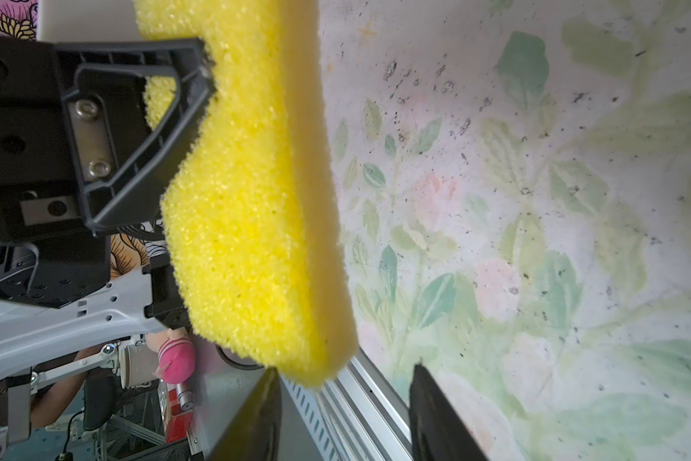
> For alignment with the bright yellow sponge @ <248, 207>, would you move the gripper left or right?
left
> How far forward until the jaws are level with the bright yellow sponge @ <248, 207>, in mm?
16 millimetres
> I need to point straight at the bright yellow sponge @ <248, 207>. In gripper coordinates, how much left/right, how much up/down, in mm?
25 millimetres left, 47 millimetres up
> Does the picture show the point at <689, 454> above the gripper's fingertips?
no
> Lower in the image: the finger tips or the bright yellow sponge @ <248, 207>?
the finger tips
